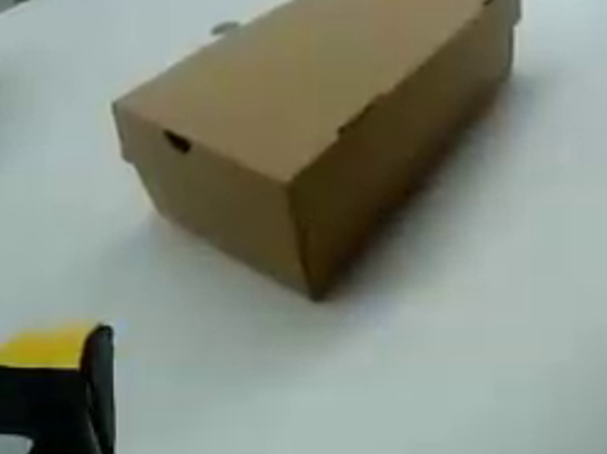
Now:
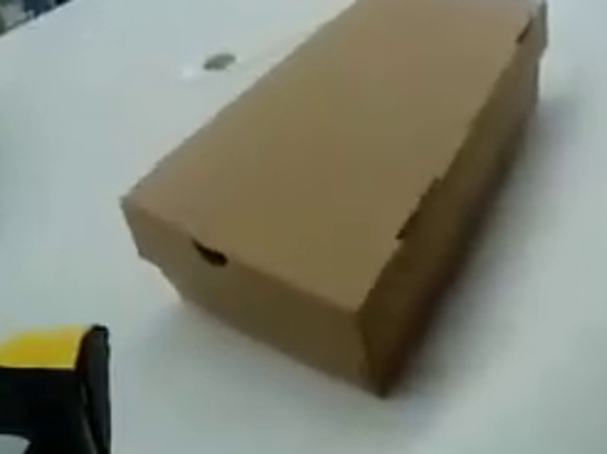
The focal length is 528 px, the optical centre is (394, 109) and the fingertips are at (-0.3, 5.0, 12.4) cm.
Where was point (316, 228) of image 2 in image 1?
[270, 125]
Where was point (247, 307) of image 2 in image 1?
[208, 207]
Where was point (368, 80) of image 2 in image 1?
[344, 24]
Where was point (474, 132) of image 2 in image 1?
[429, 65]
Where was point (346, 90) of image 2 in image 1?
[323, 30]
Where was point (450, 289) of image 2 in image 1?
[397, 214]
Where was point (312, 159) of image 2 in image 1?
[280, 77]
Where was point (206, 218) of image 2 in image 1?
[181, 117]
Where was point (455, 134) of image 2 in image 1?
[408, 63]
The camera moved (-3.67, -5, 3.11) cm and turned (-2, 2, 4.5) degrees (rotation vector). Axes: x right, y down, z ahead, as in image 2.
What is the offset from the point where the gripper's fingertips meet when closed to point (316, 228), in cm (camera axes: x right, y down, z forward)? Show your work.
Match in image 1: (270, 125)
Lens distortion: small
With the camera's turn undone = (270, 125) rotated by (2, -2, -4.5) degrees = (251, 117)
Disparity in y = 117 - 228 = -111 px
Pixels from centre = 117 - 109 = 8 px
Depth = (focal length * move down - pixels from centre * move ahead) / disparity = (528 * (-5) - 8 * 3.11) / (-111) = (-2640 - 24.88) / (-111) = -2664.88 / (-111) = 24.0 cm
Right of the camera ≈ -3.7 cm
Down from the camera ≈ 5.6 cm
Offset = (right, down, depth) - fingertips = (-3.7, 5.6, 24.0) - (-0.3, 5.0, 12.4) = (-3.4, 0.6, 11.6) cm
Between the fingers? no
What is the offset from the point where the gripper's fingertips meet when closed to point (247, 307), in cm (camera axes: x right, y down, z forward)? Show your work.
Match in image 1: (208, 207)
Lens distortion: too large to triangulate
Depth by eye ≈ 25.0 cm
Right of the camera ≈ -7.5 cm
Down from the camera ≈ 10.2 cm
Offset = (right, down, depth) - fingertips = (-7.5, 10.2, 25.0) - (-0.3, 5.0, 12.4) = (-7.2, 5.2, 12.6) cm
Between the fingers? no
